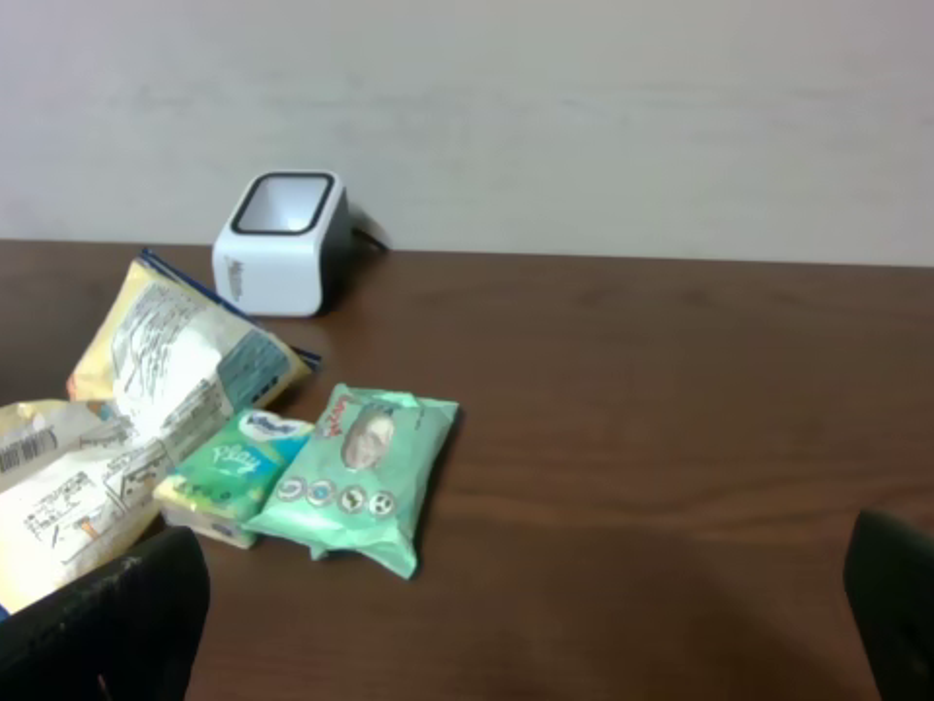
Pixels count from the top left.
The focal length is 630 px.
What forward distance along the approach axis separates the fingertips from the packet @ (351, 489)? Answer in a sentence.
=> Measured along the approach axis, the fingertips are short of the packet @ (351, 489) by 17.3 cm.
Relative to the hand, does the packet @ (351, 489) fall on the left or right? Answer in a sentence.
=> With the gripper as reference, the packet @ (351, 489) sits to the left.
